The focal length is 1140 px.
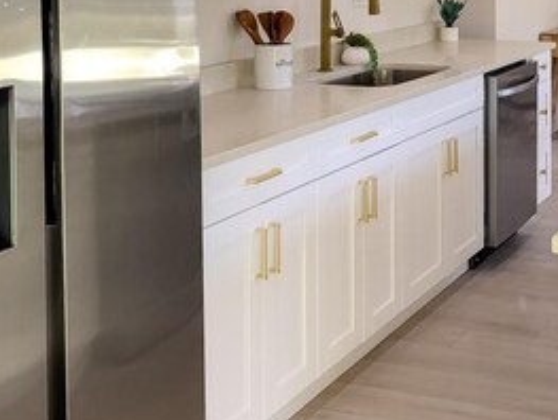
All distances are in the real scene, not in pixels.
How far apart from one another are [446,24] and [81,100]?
3.68 m

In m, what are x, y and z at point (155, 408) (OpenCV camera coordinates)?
(-0.26, 0.43, 2.60)

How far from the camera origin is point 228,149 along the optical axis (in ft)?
9.57

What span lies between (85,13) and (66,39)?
0.07 meters

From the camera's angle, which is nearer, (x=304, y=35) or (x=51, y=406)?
(x=51, y=406)

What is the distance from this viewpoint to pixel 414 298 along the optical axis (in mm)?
4241

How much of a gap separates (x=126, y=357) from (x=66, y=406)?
0.19 m

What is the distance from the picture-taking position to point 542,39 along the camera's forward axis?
7568 millimetres

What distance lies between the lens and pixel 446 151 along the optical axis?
4452 millimetres

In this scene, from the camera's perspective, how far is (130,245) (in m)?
2.46

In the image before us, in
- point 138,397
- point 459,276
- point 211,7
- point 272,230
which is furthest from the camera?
point 459,276

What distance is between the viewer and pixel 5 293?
7.14 feet

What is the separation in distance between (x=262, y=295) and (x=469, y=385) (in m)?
0.91

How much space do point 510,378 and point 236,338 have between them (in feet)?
3.67

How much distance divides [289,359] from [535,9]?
4900 millimetres

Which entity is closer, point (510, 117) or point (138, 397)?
point (138, 397)

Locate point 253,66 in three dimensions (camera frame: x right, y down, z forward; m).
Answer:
(-0.09, -0.53, 4.18)

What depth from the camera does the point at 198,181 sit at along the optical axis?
2.65m

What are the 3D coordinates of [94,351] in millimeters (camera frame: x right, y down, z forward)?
(-365, 279, 2392)

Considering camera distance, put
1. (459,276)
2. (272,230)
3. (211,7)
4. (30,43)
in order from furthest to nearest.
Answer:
(459,276)
(211,7)
(272,230)
(30,43)

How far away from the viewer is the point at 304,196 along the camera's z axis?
3.35 meters

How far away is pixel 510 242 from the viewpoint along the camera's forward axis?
5.36 metres

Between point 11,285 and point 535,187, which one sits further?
point 535,187
